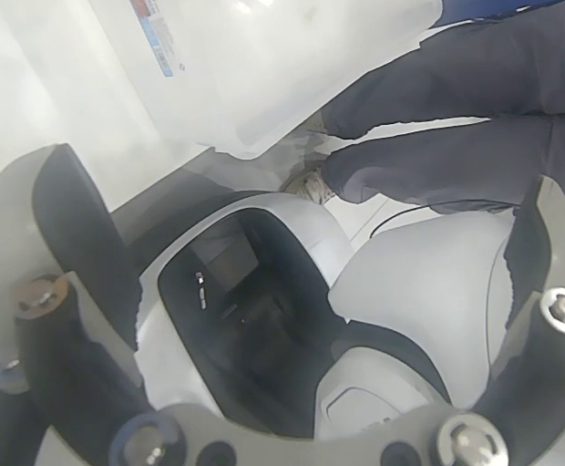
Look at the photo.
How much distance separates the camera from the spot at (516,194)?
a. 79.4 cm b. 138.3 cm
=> a. 79.4 cm
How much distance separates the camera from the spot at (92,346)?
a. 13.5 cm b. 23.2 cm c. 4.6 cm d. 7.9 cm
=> d. 7.9 cm
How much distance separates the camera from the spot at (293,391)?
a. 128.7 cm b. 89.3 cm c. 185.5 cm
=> b. 89.3 cm
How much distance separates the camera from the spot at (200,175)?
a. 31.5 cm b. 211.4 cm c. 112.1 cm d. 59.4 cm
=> c. 112.1 cm
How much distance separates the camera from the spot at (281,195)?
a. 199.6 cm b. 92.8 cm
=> b. 92.8 cm
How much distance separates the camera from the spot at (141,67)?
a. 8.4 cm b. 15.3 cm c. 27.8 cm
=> c. 27.8 cm
